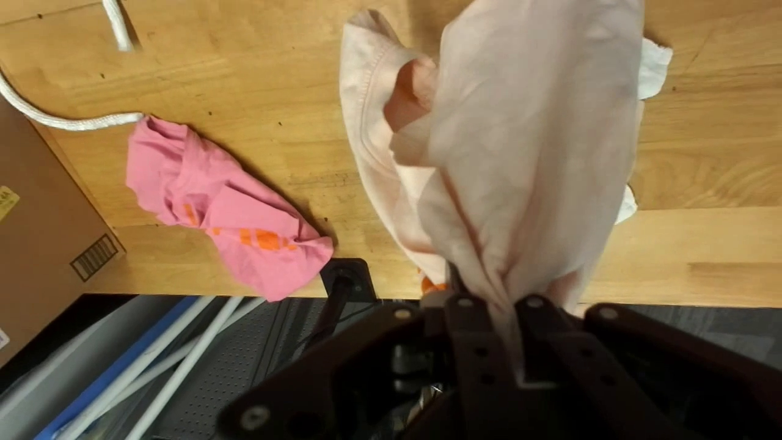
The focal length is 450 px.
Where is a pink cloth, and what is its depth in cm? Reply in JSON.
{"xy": [238, 210], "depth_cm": 59.2}
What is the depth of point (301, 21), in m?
0.470
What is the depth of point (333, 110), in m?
0.523
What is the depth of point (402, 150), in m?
0.196
